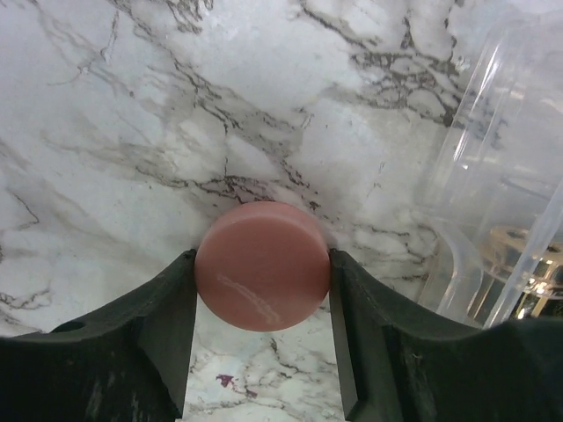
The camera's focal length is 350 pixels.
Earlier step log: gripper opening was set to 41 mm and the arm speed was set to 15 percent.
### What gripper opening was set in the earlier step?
41 mm

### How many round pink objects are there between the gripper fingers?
There is one round pink object.

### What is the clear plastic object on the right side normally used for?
Holding or storing things

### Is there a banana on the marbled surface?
No, there isn't.

### Does point (450, 222) appear closer to the camera than point (535, 82) in this picture?
no

